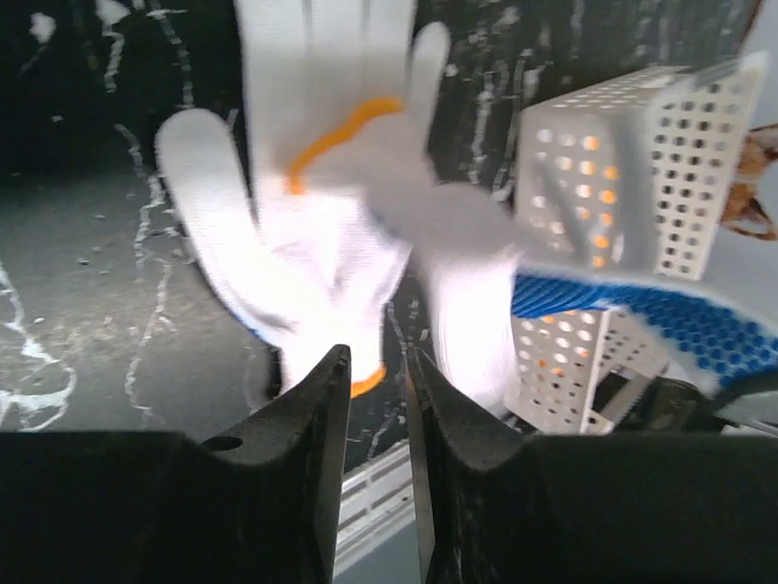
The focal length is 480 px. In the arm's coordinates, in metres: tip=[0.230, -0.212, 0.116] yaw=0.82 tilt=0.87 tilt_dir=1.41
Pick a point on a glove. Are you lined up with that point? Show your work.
Glove: pixel (309, 273)
Spot straight below the gripper: (236, 277)
Error right in the picture ≈ 0.038 m
Error up in the picture ≈ -0.008 m
Picture right, in the arm's axes = (cos(yaw), sin(yaw)) = (cos(0.82), sin(0.82)) = (0.682, 0.731)
Picture up, in the arm's axes = (-sin(yaw), cos(yaw)) = (-0.731, 0.682)
Move = error right × picture right + error up × picture up = 0.038 × (0.682, 0.731) + (-0.008) × (-0.731, 0.682) = (0.032, 0.022) m
Goal = tip + move = (0.230, -0.212) + (0.032, 0.022) = (0.262, -0.190) m
Length of the move = √(0.032² + 0.022²) = 0.039 m
Lined up (within 0.02 m)? 0.039 ≥ 0.02, so no
